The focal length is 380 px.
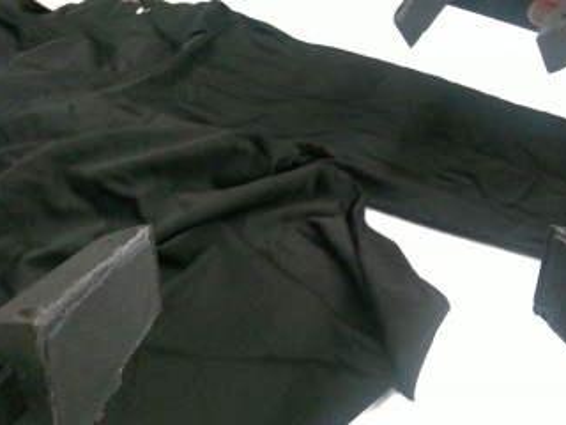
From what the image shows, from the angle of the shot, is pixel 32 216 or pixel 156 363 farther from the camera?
pixel 32 216

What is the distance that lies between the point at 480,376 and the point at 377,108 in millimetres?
211

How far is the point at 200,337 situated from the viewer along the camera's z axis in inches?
7.07

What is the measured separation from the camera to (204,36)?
13.65 inches

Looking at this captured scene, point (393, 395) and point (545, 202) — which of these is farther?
point (545, 202)

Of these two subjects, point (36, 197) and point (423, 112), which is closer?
point (36, 197)

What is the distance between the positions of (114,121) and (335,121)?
0.16 m

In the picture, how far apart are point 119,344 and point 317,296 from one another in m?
0.13

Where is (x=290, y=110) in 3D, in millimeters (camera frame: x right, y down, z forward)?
(7, -78, 295)

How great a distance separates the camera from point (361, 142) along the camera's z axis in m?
0.28

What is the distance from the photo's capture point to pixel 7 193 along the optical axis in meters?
0.22

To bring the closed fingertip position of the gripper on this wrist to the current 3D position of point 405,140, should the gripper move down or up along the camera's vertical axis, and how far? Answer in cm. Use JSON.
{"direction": "up", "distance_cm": 6.1}

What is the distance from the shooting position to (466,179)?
0.26 metres

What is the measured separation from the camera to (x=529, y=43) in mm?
416

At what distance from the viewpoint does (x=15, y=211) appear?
216 millimetres

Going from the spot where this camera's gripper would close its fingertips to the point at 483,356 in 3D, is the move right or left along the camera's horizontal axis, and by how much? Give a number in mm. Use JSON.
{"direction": "right", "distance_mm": 81}

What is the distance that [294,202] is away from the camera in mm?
231

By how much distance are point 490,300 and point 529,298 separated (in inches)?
0.95

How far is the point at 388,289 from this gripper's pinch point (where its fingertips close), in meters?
0.09

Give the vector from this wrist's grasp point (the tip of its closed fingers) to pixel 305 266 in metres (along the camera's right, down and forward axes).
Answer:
(-0.007, 0.023, 0.094)

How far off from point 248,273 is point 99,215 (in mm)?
90

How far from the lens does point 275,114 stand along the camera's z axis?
0.29 metres

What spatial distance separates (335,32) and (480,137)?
0.609 ft

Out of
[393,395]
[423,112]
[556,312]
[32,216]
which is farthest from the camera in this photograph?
[423,112]

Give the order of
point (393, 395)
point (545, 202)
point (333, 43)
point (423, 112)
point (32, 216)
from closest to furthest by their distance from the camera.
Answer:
point (393, 395)
point (32, 216)
point (545, 202)
point (423, 112)
point (333, 43)

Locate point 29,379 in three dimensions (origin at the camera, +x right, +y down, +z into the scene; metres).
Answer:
(-0.035, 0.023, 0.055)

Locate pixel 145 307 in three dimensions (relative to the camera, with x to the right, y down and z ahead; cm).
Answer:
(-2.9, 2.0, 8.4)
